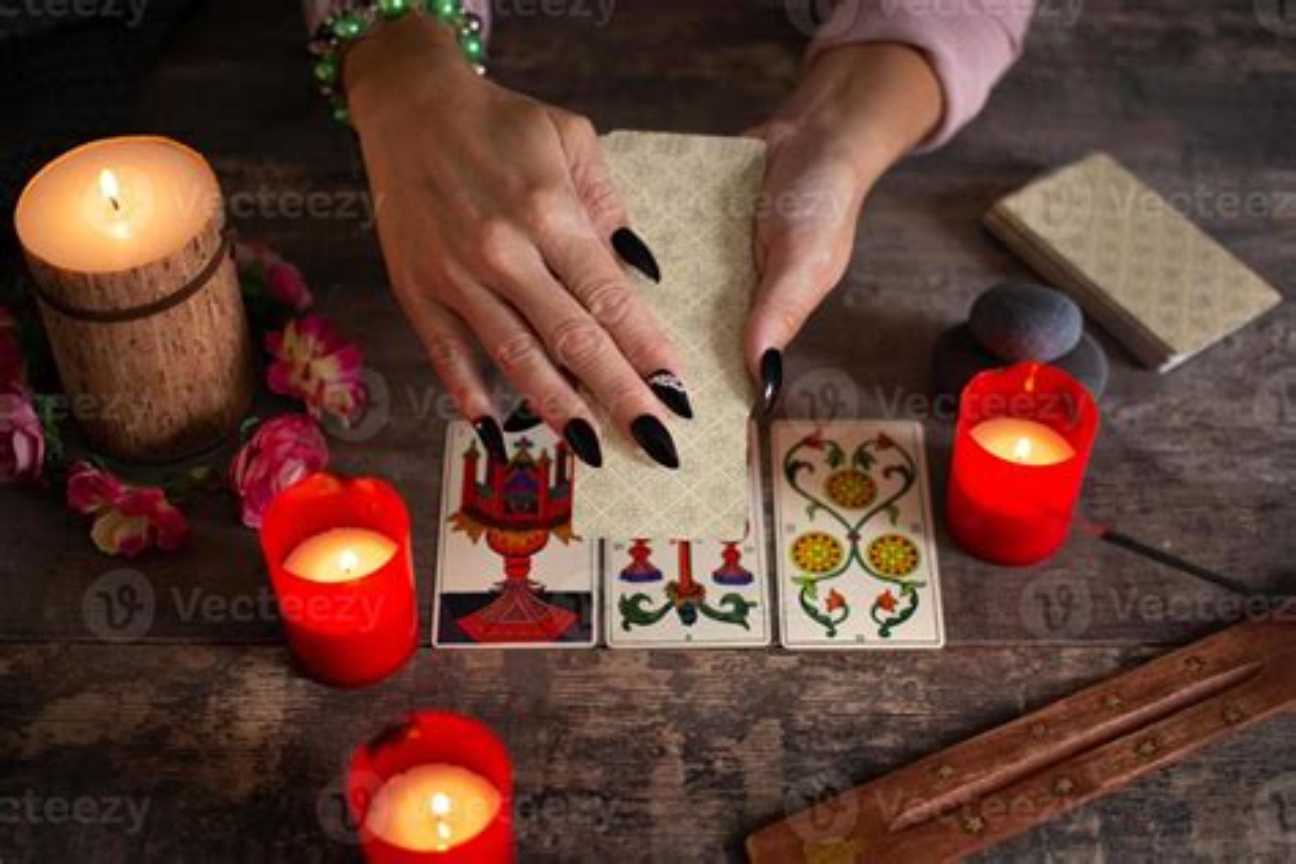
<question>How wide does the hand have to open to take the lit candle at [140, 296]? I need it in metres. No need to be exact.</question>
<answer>0.07</answer>
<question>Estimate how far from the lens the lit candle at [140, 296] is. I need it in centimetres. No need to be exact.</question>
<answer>87</answer>
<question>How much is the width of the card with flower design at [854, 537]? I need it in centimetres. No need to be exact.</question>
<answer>6</answer>
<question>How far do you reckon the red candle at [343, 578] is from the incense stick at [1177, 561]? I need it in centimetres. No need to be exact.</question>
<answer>31</answer>
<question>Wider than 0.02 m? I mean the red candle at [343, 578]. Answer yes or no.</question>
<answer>yes</answer>
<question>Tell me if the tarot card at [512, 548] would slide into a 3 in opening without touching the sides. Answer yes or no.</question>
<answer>yes</answer>
